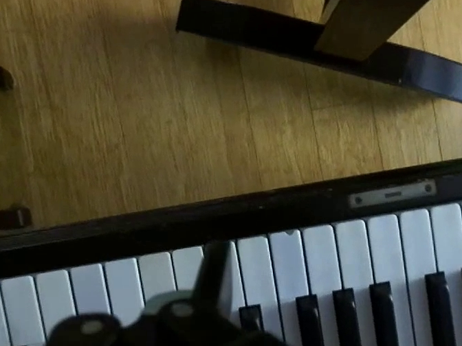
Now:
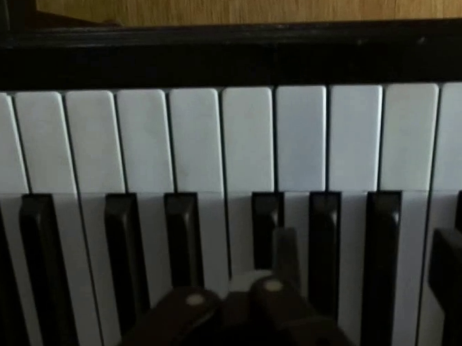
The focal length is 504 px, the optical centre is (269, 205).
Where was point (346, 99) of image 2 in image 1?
[114, 269]
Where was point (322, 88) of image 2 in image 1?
[98, 265]
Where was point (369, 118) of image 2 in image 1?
[132, 278]
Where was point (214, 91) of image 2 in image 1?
[29, 277]
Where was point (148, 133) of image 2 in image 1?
out of view
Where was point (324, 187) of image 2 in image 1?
hidden
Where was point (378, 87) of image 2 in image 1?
[133, 259]
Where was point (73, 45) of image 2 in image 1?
out of view
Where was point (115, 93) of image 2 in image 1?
out of view
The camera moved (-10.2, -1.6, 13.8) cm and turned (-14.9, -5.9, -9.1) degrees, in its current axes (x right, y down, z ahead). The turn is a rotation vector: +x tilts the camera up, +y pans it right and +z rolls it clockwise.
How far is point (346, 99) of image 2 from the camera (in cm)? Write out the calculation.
Same point in image 1: (114, 269)
Lens distortion: small
Corrected for the turn = (114, 269) rotated by (14.9, 5.9, 9.1) degrees = (171, 117)
Disparity in x = 171 - 346 = -175 px
Pixels from centre = 171 - 269 = -98 px
Depth = (focal length * move right - pixels from centre * move ahead) / disparity = (504 * (-10.2) - (-98) * 13.8) / (-175) = (-5140.8 - (-1352.4)) / (-175) = -3788.4 / (-175) = 21.6 cm
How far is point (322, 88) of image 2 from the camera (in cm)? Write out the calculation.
Same point in image 1: (98, 265)
Lens distortion: small
Corrected for the turn = (98, 265) rotated by (14.9, 5.9, 9.1) degrees = (156, 110)
Disparity in x = 156 - 322 = -166 px
Pixels from centre = 156 - 269 = -113 px
Depth = (focal length * move right - pixels from centre * move ahead) / disparity = (504 * (-10.2) - (-113) * 13.8) / (-166) = (-5140.8 - (-1559.4)) / (-166) = -3581.4 / (-166) = 21.6 cm
